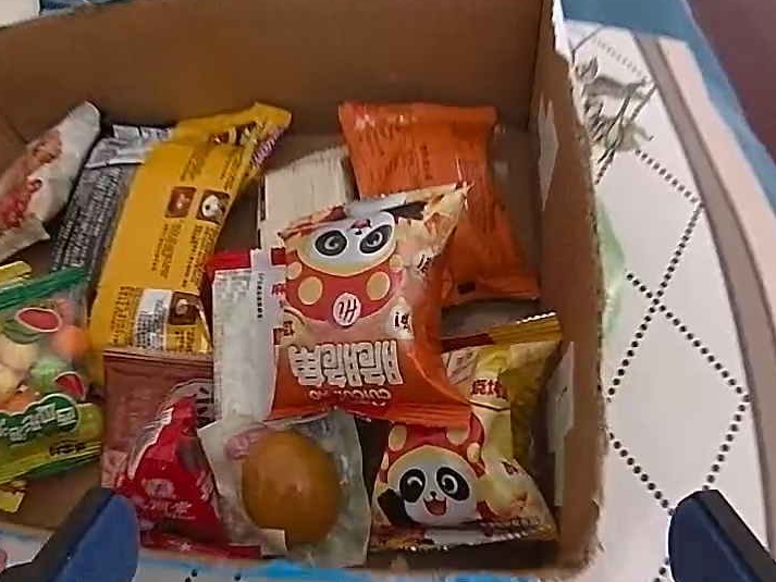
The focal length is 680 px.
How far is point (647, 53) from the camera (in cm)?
40.4
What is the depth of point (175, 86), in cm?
33.8
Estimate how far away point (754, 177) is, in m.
0.335
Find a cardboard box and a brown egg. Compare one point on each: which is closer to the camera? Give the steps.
Cardboard box: pixel (306, 46), depth ≈ 31.5 cm
Brown egg: pixel (287, 472), depth ≈ 25.3 cm
Compare the depths: 25.3 < 31.5
Closer to the camera: brown egg
